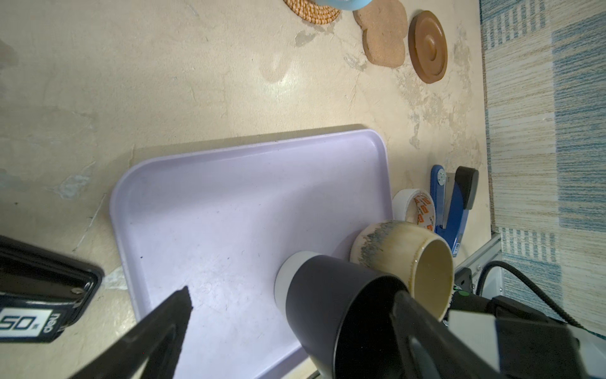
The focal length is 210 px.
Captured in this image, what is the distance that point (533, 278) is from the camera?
0.527 m

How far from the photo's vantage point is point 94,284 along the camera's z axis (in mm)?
147

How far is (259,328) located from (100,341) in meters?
0.125

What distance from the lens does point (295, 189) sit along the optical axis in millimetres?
234

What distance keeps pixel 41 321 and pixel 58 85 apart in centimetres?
13.7

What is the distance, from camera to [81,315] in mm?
147

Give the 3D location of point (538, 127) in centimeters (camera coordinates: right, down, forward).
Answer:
(56.8, -12.0, 48.4)

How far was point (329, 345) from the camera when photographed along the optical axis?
0.457 ft

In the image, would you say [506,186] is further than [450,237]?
Yes

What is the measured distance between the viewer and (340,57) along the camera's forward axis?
0.273 meters

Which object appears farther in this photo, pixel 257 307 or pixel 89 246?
pixel 257 307

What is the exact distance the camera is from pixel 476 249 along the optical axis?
0.491 metres

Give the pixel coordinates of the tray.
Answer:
(229, 196)

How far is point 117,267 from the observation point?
0.522 ft

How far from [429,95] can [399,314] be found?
41.0 cm

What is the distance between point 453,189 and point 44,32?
1.649 feet

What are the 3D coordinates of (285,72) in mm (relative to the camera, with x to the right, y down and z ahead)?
(-6, -113, 232)

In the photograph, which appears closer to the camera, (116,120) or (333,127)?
(116,120)

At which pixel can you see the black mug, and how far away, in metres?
(327, 295), 0.160 metres
